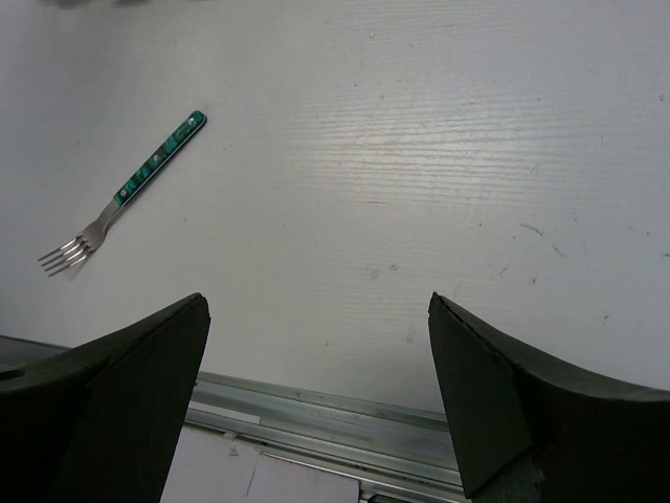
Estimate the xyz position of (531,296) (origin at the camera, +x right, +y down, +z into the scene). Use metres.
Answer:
(0.138, 0.027, 0.287)

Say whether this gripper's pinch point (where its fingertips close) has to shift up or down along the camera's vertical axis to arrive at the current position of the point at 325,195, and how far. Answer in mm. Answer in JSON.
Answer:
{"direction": "up", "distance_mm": 66}

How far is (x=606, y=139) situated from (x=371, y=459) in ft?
0.948

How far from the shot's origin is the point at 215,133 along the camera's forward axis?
0.354 meters

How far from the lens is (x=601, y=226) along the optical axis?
27.4 cm

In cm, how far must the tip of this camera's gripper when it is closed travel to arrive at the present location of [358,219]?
17.9

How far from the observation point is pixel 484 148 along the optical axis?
29.3 cm

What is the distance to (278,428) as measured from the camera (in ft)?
1.138

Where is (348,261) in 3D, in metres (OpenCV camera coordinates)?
(0.010, 0.003, 0.324)

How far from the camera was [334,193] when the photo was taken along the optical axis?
326 mm

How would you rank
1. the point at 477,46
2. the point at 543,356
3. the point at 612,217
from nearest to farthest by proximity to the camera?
the point at 543,356 < the point at 612,217 < the point at 477,46

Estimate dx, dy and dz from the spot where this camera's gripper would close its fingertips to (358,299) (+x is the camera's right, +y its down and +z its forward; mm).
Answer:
(24, 16, 173)

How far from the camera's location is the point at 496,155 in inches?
11.46

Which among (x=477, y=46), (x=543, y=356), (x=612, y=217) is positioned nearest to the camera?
(x=543, y=356)

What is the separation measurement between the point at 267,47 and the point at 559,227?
0.268m

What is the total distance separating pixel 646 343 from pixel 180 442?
1.233 feet

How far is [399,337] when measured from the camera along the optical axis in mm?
314

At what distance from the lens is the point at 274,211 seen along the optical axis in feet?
1.116

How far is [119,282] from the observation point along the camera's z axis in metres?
0.388

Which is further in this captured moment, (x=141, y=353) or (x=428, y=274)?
(x=428, y=274)

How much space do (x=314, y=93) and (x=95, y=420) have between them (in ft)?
0.982

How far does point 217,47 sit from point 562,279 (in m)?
0.333

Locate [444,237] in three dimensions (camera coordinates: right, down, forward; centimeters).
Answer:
(8.0, -1.5, 30.3)

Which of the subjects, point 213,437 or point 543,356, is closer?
point 543,356

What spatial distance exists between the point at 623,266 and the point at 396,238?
15.3 centimetres

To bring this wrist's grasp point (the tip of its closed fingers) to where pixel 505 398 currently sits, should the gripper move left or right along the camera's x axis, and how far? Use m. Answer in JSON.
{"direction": "right", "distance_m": 0.041}

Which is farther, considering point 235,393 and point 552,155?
point 235,393
